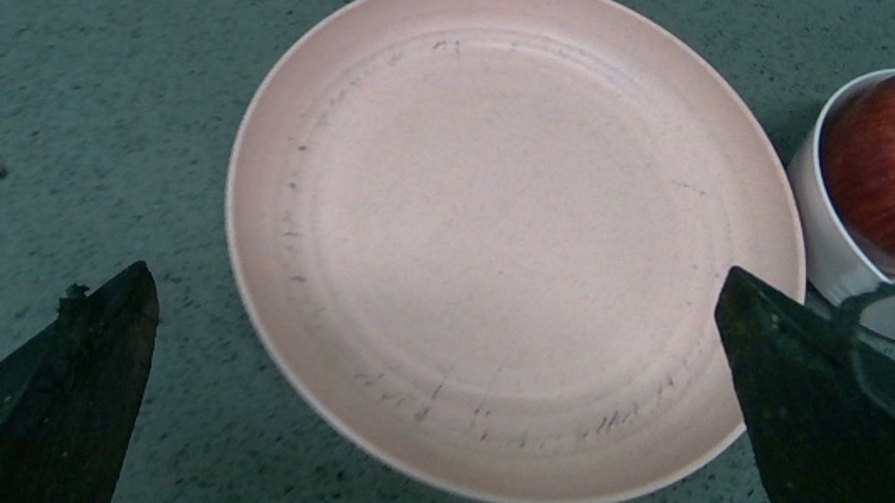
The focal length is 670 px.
Which vertical direction in the frame gets the bowl @ x=843, y=275 over to the apple @ x=865, y=137? Answer: Up
Looking at this photo, which direction (right or left) should the gripper shift to avoid the bowl @ x=843, y=275? Answer: Left
Is the gripper positioned left of the apple @ x=865, y=137? Answer: Yes
If we drive the gripper forward 80 millimetres, do the fingertips go past the point where they'd be even with the apple @ x=865, y=137? Answer: No
Quick check: if the gripper pushes 300 millimetres straight ahead, do the fingertips stop short of the bowl @ x=843, y=275? Answer: No
